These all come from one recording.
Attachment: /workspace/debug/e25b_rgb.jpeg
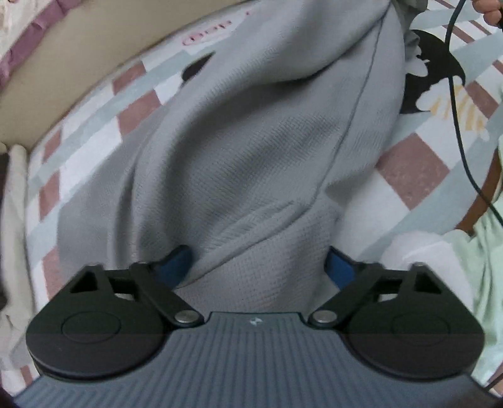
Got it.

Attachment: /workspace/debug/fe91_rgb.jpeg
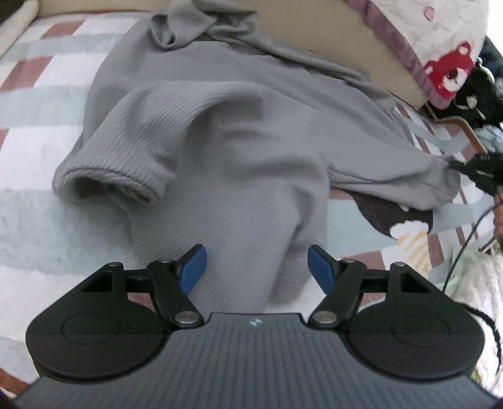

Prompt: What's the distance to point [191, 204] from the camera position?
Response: ~17.4 cm

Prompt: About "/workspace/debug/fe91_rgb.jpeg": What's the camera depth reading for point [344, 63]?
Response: ~48.4 cm

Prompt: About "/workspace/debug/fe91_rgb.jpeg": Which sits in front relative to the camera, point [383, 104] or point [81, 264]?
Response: point [81, 264]

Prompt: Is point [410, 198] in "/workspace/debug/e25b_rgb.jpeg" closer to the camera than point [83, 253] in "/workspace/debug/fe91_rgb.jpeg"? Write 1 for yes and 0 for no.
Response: 0

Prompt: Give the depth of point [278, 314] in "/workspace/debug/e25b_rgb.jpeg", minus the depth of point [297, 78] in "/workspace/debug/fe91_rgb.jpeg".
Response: -26.8 cm

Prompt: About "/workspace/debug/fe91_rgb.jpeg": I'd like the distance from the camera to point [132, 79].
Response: ~20.4 cm

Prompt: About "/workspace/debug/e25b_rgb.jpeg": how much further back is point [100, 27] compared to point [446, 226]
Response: ~12.3 cm

